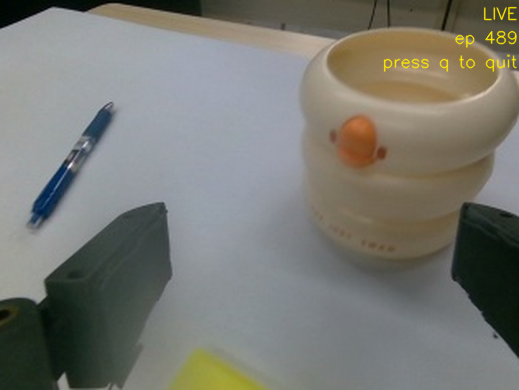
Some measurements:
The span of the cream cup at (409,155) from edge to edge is 9 cm.
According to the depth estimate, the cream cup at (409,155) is 15 cm from the camera.
